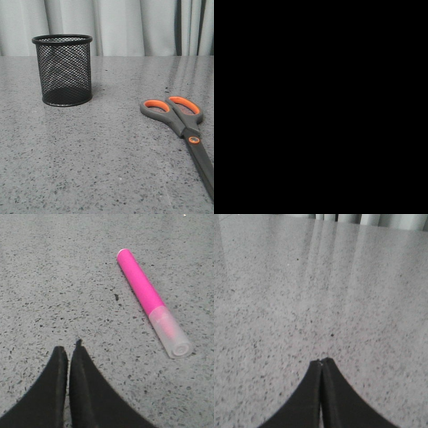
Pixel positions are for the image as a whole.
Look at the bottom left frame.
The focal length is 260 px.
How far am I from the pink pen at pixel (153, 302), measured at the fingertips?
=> Roughly 10.2cm.
